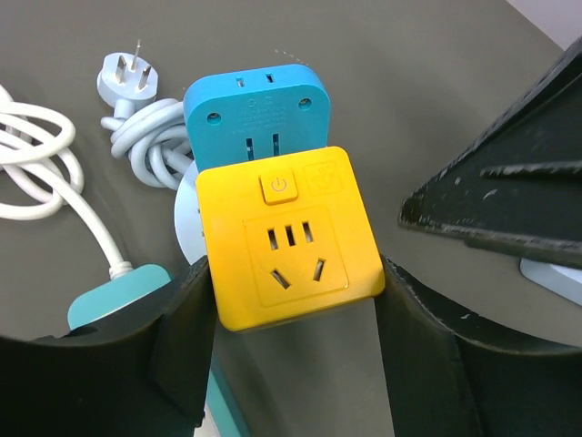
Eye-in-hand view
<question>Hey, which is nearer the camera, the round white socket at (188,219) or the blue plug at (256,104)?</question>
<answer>The blue plug</answer>
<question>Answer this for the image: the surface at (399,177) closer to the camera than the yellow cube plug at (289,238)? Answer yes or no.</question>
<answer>No</answer>
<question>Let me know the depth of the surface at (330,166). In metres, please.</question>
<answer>0.135 metres</answer>
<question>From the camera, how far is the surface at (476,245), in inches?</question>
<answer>4.7 inches</answer>
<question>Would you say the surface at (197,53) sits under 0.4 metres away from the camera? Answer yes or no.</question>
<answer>Yes</answer>
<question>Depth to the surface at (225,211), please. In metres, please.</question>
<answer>0.125 metres</answer>
